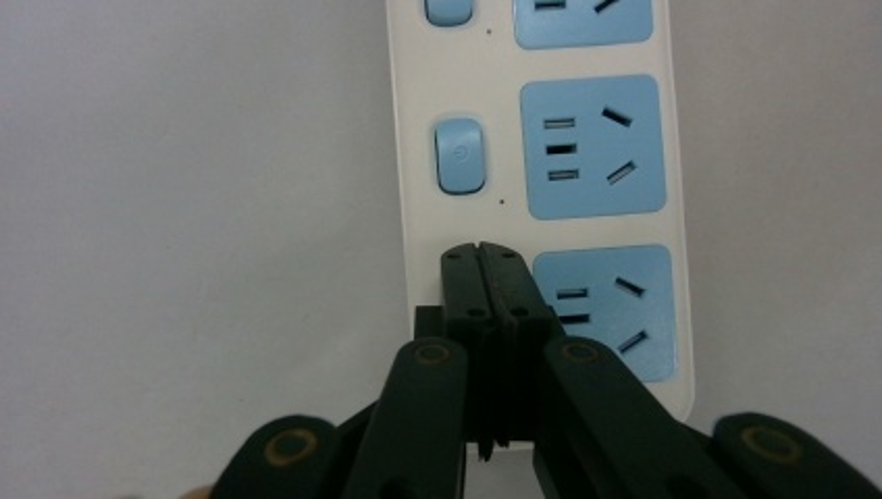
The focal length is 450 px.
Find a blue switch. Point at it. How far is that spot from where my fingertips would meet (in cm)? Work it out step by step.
Where the fingertips would meet: pixel (479, 279), depth ≈ 11.4 cm
Blue switch: pixel (460, 154), depth ≈ 11.2 cm
Forward = object depth - fingertip depth = 11.2 - 11.4 = -0.2 cm
Right of the fingertips ≈ -0.5 cm
Down from the fingertips ≈ -3.1 cm
Distance = √(forward² + right² + down²) = √((-0.2)² + (-0.5)² + (-3.1)²) = 3.1 cm
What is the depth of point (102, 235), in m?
0.14
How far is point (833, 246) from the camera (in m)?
0.14
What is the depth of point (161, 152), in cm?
14.1
